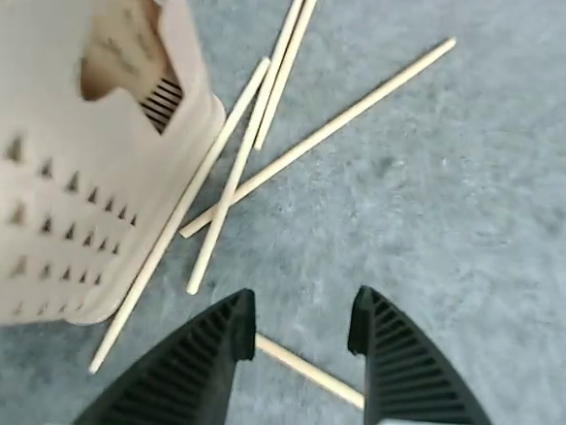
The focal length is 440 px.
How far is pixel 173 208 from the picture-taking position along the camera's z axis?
235mm

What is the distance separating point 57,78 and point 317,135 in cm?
15.1

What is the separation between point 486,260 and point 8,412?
0.830ft

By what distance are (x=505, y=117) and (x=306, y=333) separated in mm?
165

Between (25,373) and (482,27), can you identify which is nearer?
(25,373)

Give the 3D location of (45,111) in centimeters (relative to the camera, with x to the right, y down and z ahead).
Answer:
(-6.1, -2.6, 11.4)

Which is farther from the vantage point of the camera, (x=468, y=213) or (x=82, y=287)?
(x=468, y=213)

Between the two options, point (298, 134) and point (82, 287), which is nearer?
point (82, 287)

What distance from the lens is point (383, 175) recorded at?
0.24m

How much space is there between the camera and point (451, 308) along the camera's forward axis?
225 millimetres

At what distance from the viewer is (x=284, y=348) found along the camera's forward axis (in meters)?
0.22

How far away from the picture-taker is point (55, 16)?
4.07 inches

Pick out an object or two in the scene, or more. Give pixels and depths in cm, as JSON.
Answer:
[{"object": "basket", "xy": [55, 198], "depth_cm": 13.6}]

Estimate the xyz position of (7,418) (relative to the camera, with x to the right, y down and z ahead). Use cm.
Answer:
(-13.4, 10.0, 21.3)

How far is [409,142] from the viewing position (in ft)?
0.81

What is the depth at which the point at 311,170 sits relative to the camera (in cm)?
24.2

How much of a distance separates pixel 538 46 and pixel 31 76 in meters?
0.27

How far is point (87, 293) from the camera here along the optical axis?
19.0 centimetres
